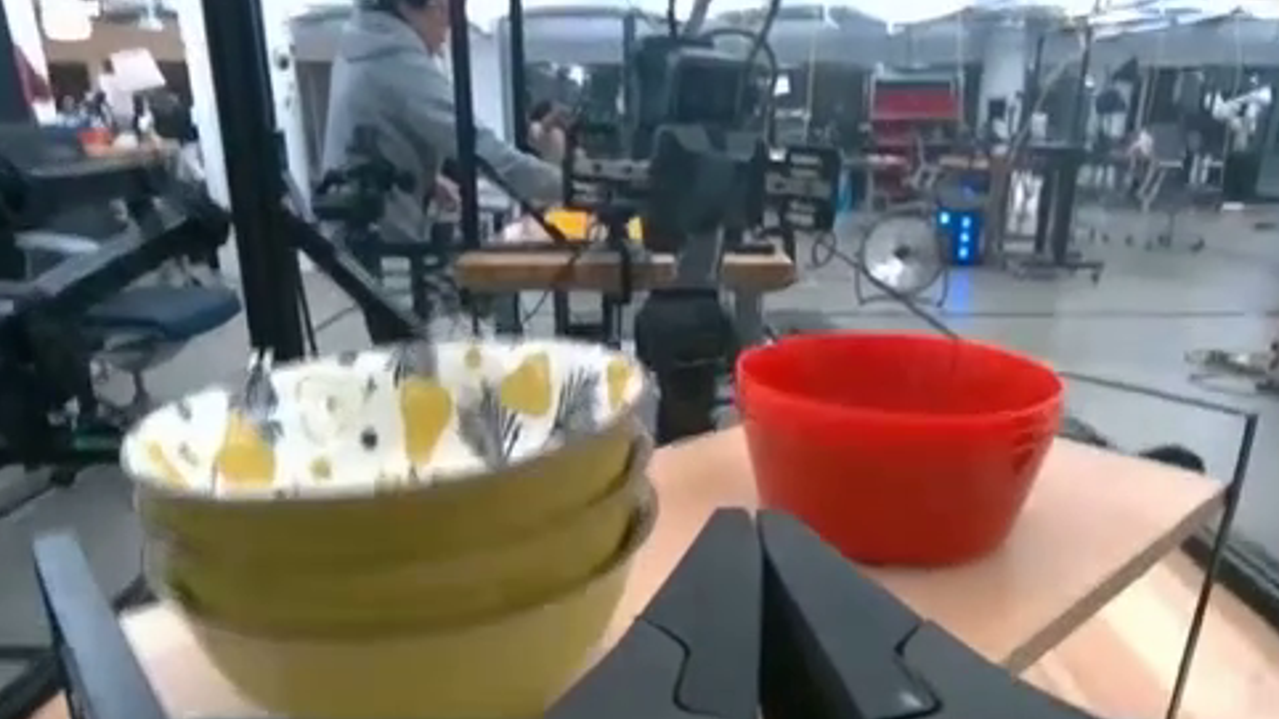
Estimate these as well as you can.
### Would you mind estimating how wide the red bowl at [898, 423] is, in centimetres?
~10.2 centimeters

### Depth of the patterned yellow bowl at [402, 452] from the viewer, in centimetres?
~25.7 centimeters

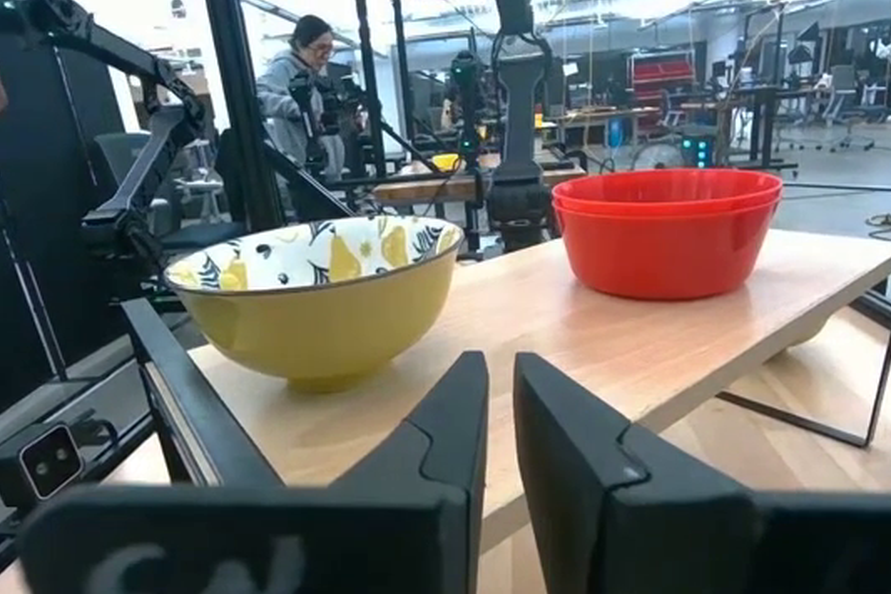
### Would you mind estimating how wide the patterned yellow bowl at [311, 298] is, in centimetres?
~8.9 centimeters

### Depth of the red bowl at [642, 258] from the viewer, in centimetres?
~27.1 centimeters

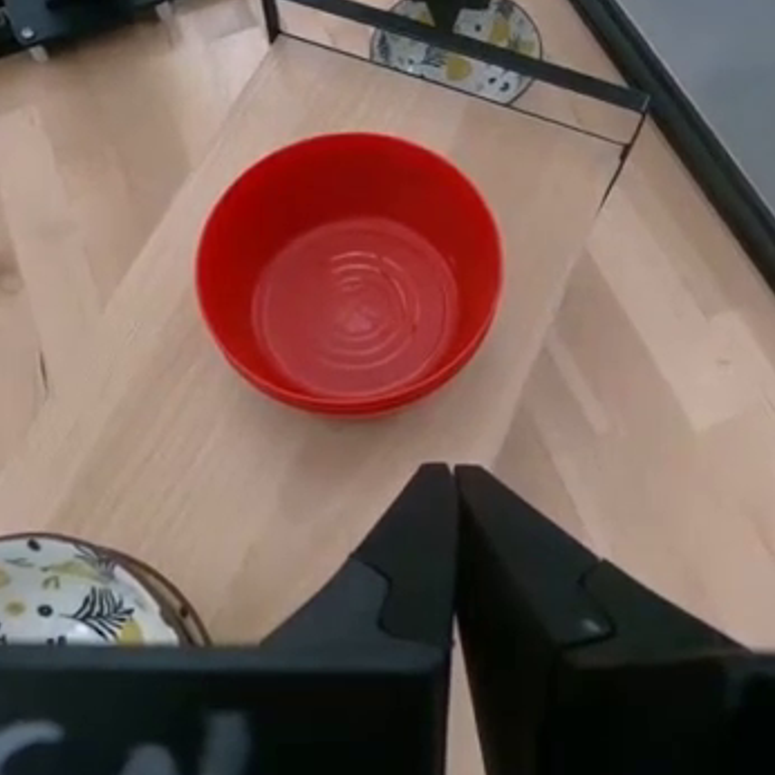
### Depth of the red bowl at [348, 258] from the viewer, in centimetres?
~33.5 centimeters

